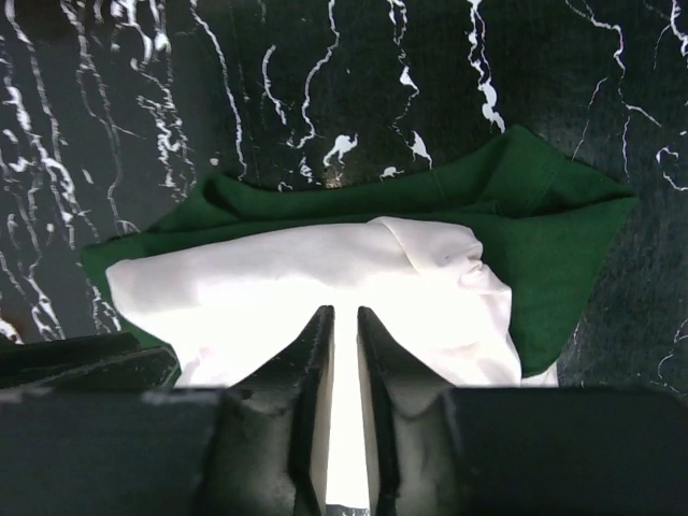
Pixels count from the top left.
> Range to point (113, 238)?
29.6 centimetres
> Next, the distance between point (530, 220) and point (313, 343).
12.4 centimetres
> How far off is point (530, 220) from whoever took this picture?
18.5 centimetres
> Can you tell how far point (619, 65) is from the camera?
18.4 centimetres
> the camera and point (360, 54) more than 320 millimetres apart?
no
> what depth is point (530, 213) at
19.4 centimetres
